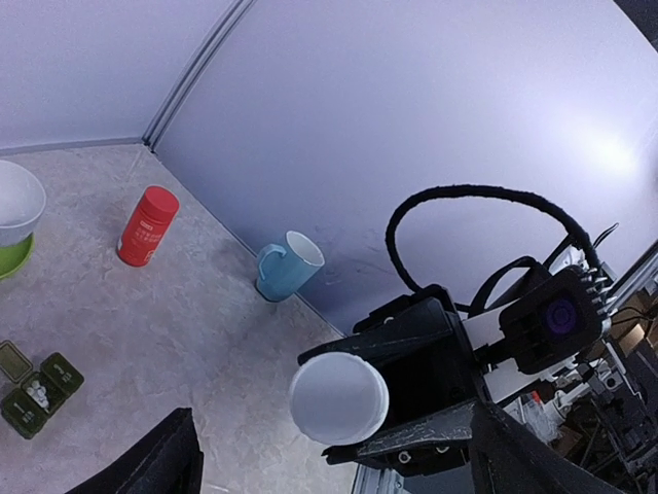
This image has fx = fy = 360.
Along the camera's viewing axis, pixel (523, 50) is 56 cm out.
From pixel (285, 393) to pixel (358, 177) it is 43 cm.
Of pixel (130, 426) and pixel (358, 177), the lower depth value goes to pixel (130, 426).
